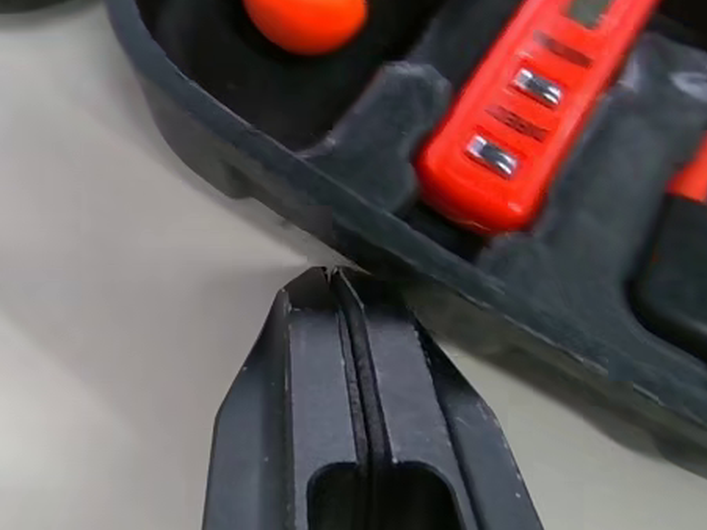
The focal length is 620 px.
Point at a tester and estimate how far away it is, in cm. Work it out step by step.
Position in the image: (547, 50)
Endpoints: (515, 14), (615, 70)
Apparent span = sqrt((615 - 515)**2 + (70 - 14)**2) = 115 px
True span ~ 1.7 cm
Depth = focal length * true span / apparent span = 620 * 1.7 / 115 = 9.2 cm
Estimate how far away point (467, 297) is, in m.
0.074
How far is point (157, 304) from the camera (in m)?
0.097
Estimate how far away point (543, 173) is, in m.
0.089
